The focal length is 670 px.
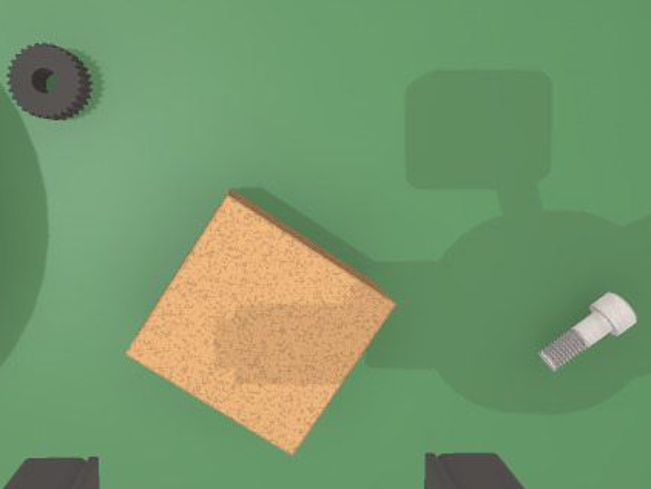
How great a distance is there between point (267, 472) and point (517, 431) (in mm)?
108

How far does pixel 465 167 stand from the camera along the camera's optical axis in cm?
27.6

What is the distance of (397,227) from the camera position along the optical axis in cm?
27.6

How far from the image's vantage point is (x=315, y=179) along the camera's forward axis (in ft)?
0.88

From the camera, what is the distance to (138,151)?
25.9cm

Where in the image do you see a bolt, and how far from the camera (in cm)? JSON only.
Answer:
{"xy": [590, 329], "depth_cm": 27.9}

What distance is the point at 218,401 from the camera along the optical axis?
23.3cm

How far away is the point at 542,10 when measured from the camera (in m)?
0.27

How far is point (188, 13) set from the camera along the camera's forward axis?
0.25 m

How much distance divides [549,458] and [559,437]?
1.0cm

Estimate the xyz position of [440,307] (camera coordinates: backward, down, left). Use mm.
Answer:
(-283, 26, -47)

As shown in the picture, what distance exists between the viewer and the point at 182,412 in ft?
0.91

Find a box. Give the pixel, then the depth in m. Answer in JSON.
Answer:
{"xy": [261, 323], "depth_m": 0.231}

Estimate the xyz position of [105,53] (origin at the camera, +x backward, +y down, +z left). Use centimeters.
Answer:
(-25.3, -7.4, 8.5)

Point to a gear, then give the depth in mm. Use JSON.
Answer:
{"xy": [37, 74], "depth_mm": 239}
